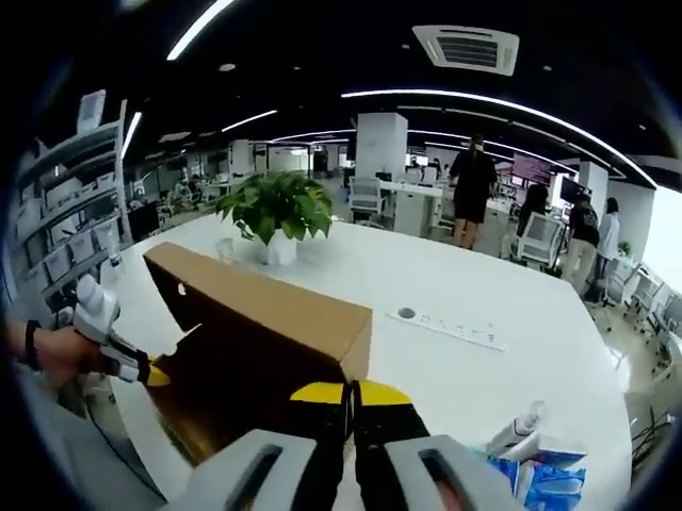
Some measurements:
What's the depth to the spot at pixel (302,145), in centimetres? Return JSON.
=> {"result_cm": 535}
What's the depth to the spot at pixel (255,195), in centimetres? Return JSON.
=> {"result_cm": 53}
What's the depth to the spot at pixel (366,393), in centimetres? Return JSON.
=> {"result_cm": 9}
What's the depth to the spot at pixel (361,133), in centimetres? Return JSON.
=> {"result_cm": 492}
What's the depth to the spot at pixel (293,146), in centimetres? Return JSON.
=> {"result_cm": 535}
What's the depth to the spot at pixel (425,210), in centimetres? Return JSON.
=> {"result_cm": 304}
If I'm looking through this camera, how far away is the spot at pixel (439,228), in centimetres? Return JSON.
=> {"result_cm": 318}
